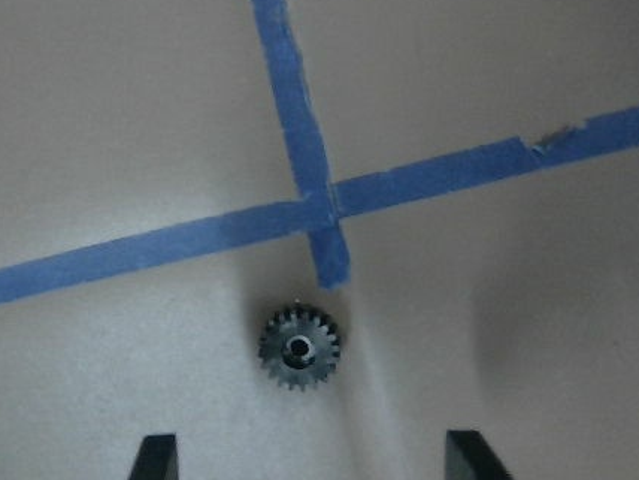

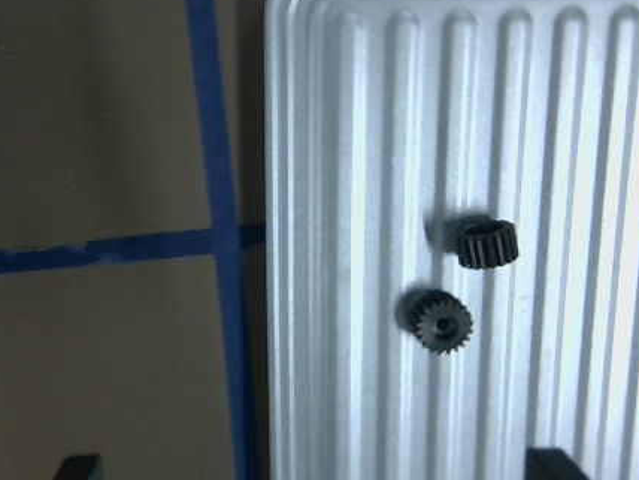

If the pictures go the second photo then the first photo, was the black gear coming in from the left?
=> No.
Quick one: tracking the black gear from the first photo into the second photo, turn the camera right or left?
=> Right.
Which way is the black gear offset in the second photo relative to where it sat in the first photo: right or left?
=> Right.
